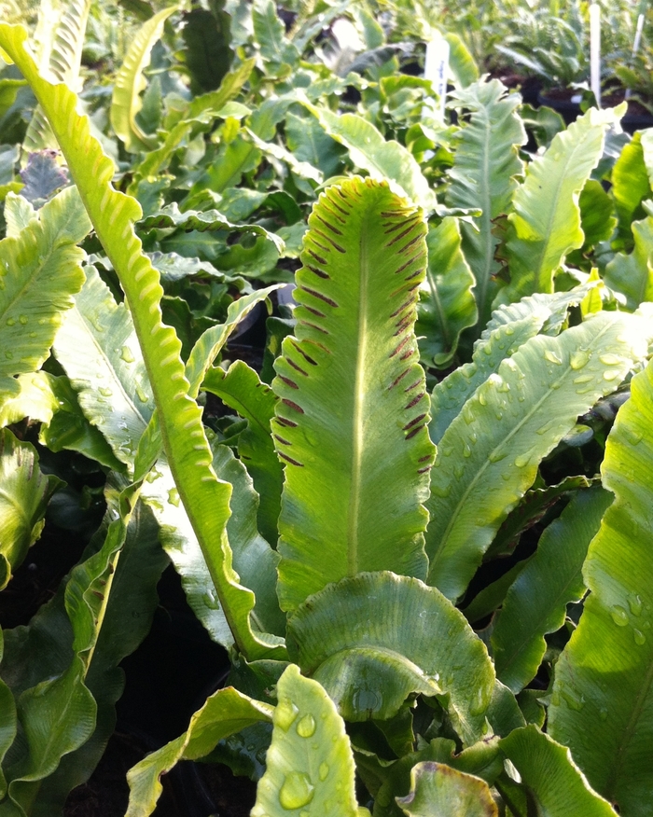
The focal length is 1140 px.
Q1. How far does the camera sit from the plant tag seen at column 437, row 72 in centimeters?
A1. 114.1 cm

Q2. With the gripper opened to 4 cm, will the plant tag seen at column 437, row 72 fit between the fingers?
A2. Yes

